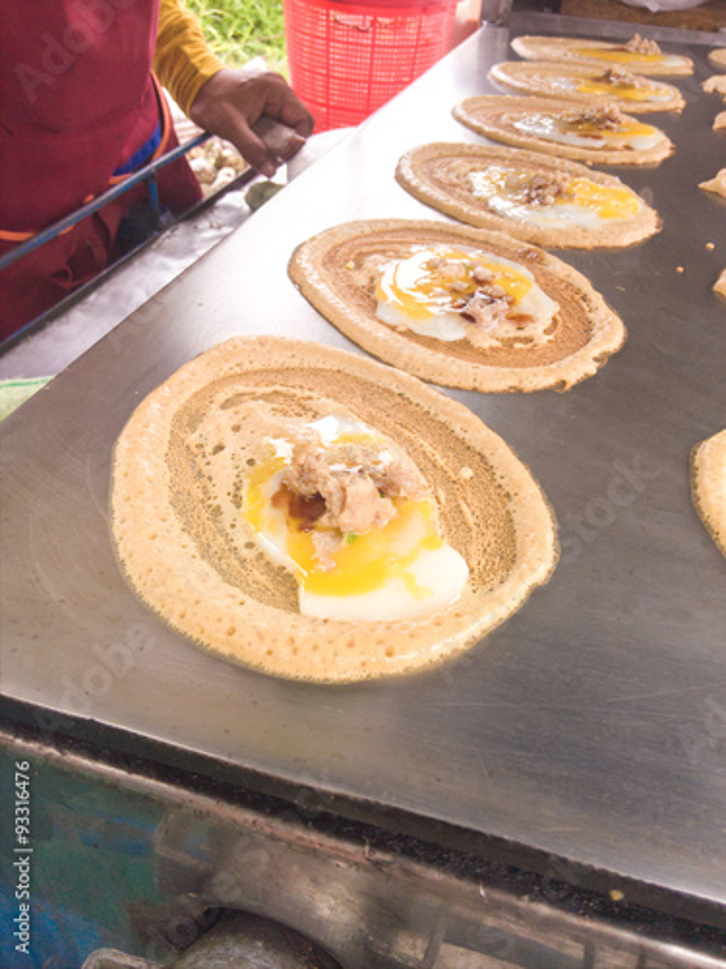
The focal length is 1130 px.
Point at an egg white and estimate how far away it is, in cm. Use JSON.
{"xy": [448, 316], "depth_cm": 59.6}
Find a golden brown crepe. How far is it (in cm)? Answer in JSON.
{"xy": [229, 555], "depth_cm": 45.3}
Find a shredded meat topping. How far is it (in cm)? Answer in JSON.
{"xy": [353, 483], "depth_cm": 43.5}
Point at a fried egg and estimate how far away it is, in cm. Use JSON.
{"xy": [353, 559], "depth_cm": 43.6}
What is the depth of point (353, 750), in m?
0.386
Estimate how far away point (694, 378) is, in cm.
57.6
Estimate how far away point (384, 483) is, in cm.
45.6
